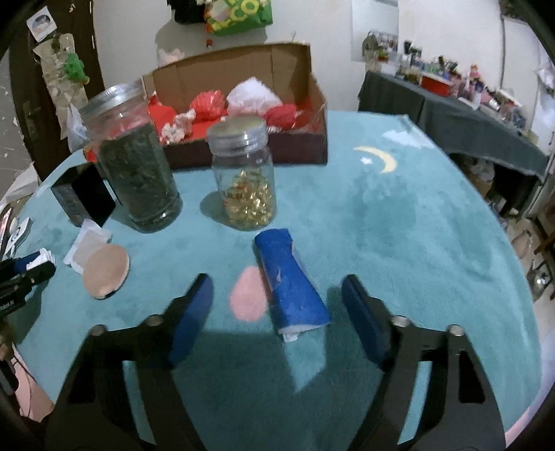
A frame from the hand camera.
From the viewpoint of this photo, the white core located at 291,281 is 12 cm away.
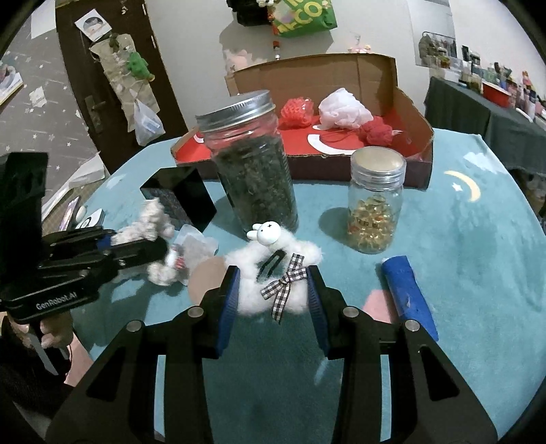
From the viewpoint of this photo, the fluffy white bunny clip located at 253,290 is 11 cm away.
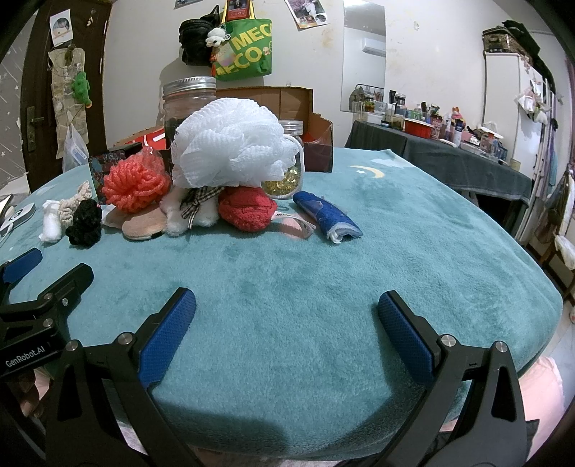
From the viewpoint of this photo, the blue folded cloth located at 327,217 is 16 cm away.
